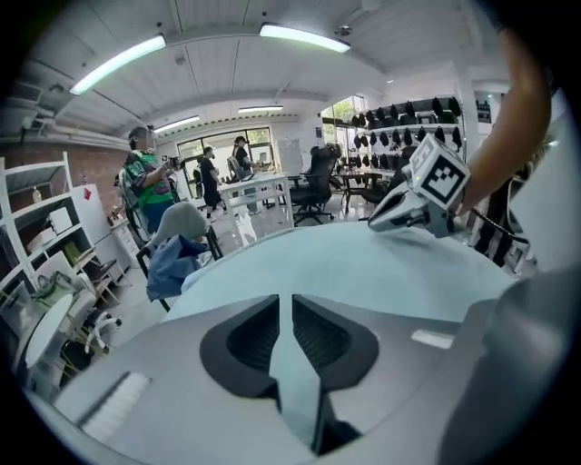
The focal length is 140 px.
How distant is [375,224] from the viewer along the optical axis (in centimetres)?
23.8

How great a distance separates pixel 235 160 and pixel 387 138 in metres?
2.83

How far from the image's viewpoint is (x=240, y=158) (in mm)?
2364

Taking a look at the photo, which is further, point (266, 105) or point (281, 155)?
point (281, 155)

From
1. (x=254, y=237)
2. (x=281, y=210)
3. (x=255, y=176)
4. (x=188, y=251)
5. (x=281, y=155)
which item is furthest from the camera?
(x=281, y=155)

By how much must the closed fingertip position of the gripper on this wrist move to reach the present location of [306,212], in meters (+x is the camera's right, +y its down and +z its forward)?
(0.289, -0.355, 2.062)

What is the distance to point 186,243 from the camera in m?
0.70

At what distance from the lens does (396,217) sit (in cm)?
19.8

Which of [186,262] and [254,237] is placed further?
[254,237]

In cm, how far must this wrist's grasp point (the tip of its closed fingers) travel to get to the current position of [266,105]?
472.5

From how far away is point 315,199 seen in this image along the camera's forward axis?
5.961 ft

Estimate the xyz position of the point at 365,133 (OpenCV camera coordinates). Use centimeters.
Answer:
(153.8, -194.4, 216.6)

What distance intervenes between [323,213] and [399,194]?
1.95 meters

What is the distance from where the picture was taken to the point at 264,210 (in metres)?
3.14

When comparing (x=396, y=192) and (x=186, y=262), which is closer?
(x=396, y=192)

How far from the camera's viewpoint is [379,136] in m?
2.02

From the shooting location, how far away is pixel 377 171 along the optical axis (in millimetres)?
2213

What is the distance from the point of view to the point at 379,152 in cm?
212.3

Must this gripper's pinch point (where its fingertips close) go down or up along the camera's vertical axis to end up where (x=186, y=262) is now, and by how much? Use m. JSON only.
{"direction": "down", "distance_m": 0.114}

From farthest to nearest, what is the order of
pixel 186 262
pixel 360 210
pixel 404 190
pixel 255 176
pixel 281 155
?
pixel 281 155, pixel 360 210, pixel 255 176, pixel 186 262, pixel 404 190

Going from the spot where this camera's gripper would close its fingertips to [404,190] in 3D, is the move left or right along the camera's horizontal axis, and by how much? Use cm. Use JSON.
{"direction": "right", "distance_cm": 21.1}

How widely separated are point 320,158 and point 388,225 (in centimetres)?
201.9

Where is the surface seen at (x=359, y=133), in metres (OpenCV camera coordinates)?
(1.457, -2.006, 2.272)

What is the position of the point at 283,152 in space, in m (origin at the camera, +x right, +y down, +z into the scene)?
(-0.163, -3.073, 4.914)

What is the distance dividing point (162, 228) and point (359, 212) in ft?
8.74

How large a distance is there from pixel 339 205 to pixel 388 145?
4.989 feet

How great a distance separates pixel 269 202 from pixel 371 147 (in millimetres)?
2697
